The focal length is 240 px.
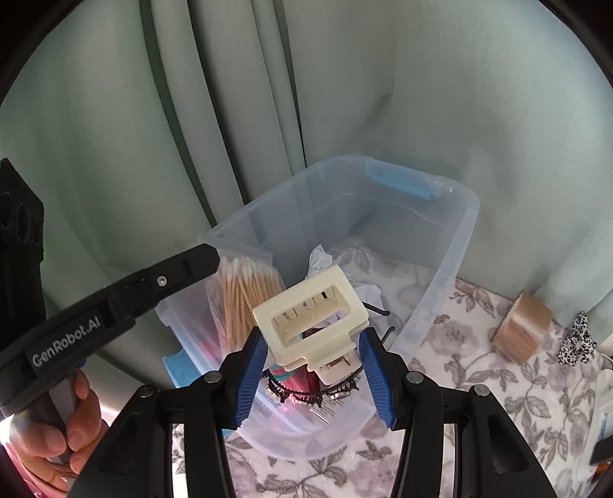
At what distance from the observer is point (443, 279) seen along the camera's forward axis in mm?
147

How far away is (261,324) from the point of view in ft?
0.371

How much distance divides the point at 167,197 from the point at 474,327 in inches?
15.45

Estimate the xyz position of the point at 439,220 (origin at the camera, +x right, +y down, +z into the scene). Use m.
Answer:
(0.151, -0.051, 0.236)

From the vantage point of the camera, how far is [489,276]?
24.9cm

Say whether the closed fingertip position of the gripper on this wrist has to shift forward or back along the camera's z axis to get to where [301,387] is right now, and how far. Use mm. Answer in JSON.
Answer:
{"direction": "forward", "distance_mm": 76}

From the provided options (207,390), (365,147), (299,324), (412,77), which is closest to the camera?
(207,390)

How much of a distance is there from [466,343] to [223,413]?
26.8 centimetres

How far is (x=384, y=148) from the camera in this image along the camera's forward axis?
25.8 centimetres

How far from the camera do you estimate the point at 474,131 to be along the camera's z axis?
0.170 m

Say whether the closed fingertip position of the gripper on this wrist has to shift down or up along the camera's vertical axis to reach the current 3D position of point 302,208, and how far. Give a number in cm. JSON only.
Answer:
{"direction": "up", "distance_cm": 10.3}

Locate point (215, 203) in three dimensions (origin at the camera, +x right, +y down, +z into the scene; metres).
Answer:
(-0.112, -0.074, 0.266)

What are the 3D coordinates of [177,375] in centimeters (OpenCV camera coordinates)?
(-10.2, 8.7, 15.2)

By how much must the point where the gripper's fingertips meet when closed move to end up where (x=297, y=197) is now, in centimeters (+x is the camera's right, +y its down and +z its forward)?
(-1.2, -11.3, 12.9)

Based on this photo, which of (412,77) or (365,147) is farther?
(365,147)

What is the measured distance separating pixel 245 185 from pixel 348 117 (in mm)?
150

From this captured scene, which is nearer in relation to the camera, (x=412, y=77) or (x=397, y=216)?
(x=412, y=77)

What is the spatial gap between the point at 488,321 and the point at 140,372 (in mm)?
446

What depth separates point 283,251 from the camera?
0.921 feet

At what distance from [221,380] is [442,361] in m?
0.237

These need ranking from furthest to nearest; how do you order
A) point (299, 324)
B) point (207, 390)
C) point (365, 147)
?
point (365, 147) > point (299, 324) > point (207, 390)

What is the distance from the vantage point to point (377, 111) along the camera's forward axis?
22.1cm

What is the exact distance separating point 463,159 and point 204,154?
0.941ft

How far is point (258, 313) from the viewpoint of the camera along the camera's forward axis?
11.5 cm

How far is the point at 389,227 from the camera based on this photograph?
29.5cm

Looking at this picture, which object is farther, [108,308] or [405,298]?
[405,298]

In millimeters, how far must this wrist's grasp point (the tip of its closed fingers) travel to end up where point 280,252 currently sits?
161
